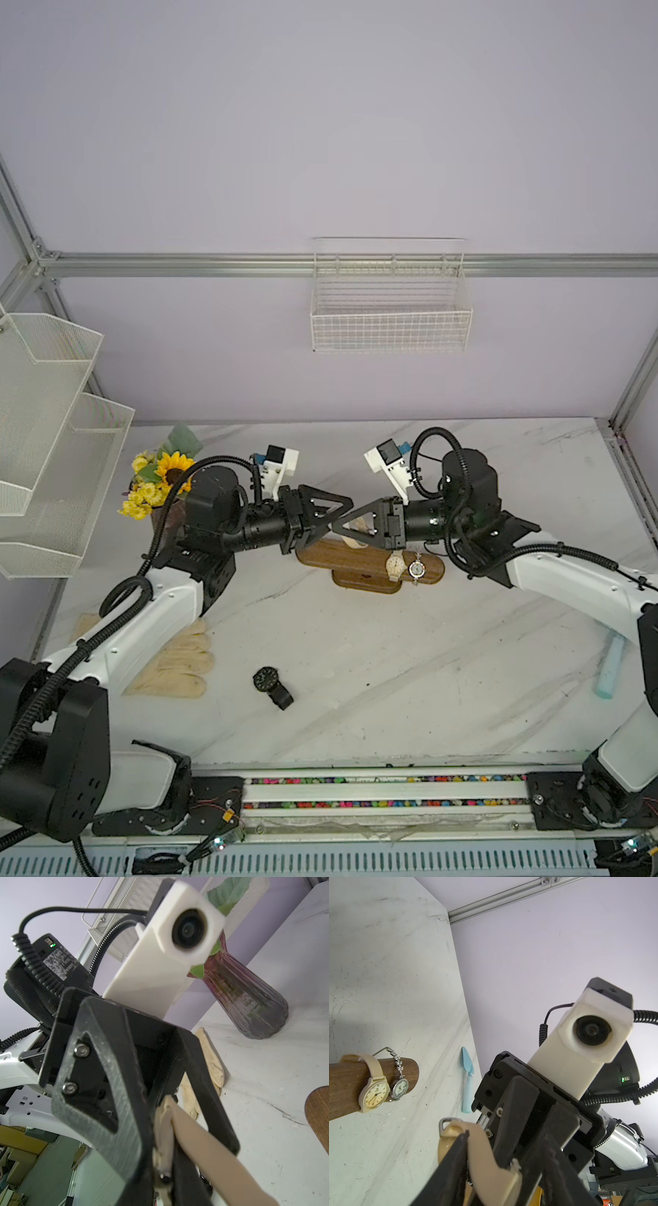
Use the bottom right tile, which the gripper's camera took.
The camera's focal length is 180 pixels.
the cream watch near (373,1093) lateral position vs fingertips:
15.0 centimetres to the left
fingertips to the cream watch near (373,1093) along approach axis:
9.7 centimetres
